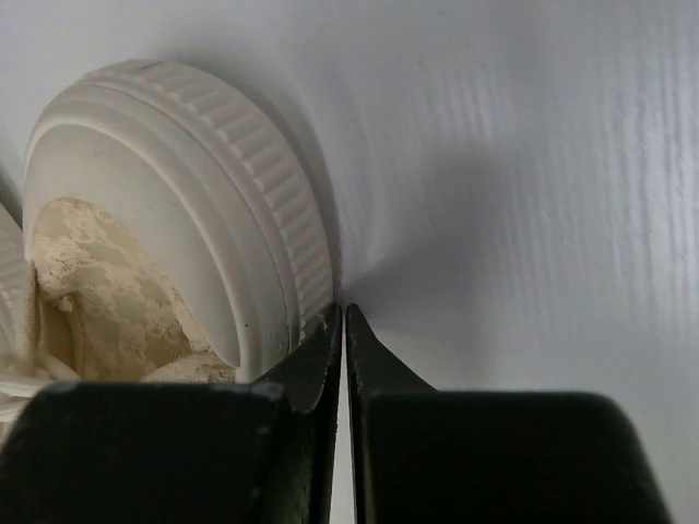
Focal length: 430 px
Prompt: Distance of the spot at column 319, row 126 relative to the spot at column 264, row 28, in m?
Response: My estimate is 0.033m.

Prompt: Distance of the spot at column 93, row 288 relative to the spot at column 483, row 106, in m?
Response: My estimate is 0.125m.

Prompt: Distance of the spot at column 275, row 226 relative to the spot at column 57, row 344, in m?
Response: My estimate is 0.088m.

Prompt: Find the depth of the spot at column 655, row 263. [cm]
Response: 10.8cm or so.

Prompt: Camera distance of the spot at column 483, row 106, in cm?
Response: Somewhere near 11.1cm.

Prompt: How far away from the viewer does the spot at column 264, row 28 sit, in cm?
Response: Approximately 12.7cm.

